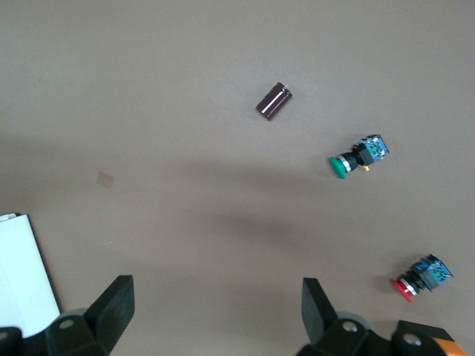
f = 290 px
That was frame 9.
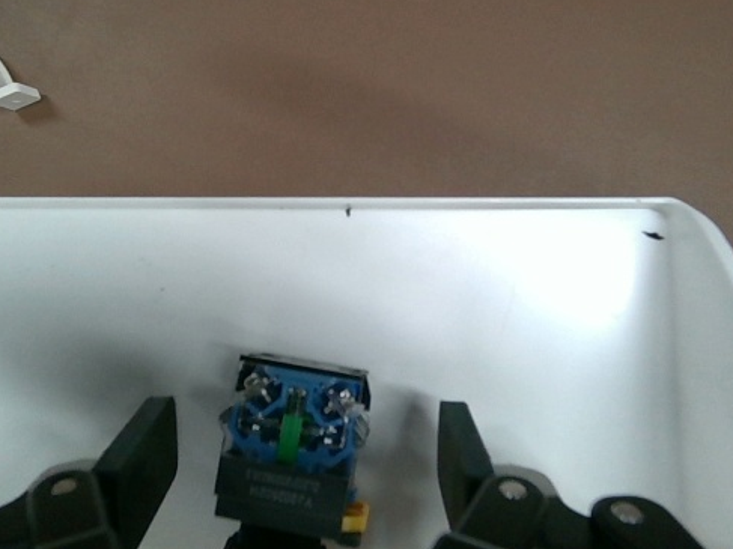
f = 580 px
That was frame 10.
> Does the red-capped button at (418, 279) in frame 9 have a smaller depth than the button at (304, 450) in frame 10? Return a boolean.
False
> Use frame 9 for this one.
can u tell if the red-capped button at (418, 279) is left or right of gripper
Right.
